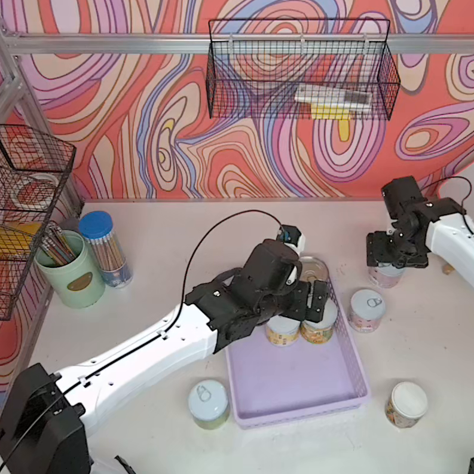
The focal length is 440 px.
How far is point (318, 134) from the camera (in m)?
1.114
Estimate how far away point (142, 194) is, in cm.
124.9
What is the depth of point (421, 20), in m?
0.901
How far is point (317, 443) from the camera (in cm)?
83.1
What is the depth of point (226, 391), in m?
0.821
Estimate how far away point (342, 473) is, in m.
0.807
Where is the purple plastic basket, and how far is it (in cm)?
(269, 383), 90.3 cm
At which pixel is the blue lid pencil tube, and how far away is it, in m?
(97, 227), 0.907 m
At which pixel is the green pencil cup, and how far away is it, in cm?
(67, 264), 91.5 cm
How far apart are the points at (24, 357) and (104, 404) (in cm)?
67.2
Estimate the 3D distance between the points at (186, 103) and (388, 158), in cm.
53.8
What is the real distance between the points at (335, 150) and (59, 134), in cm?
69.7
